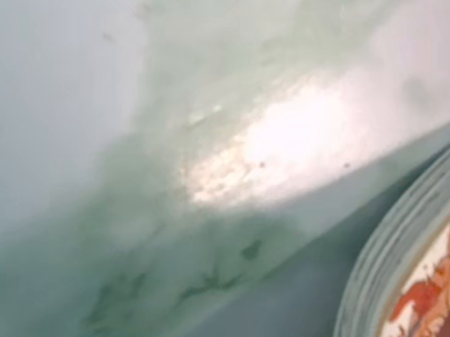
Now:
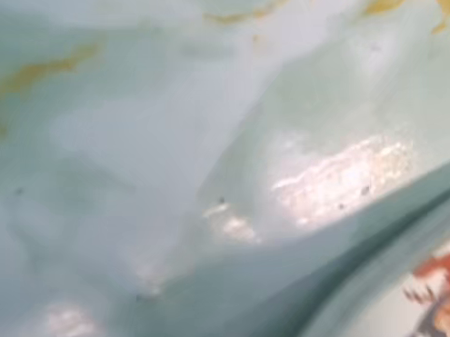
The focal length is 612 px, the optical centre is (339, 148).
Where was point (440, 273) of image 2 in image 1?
moved
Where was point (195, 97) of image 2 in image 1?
out of view
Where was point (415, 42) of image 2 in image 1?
out of view
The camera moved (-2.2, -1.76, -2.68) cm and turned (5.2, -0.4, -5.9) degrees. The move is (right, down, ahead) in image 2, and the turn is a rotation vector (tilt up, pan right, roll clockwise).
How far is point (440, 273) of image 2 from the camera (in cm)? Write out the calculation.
In image 1: it moved, so can't triangulate
Depth by eye ≈ 10.1 cm
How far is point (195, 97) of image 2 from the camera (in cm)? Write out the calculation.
In image 1: out of view, so can't triangulate
Depth by eye ≈ 7.6 cm
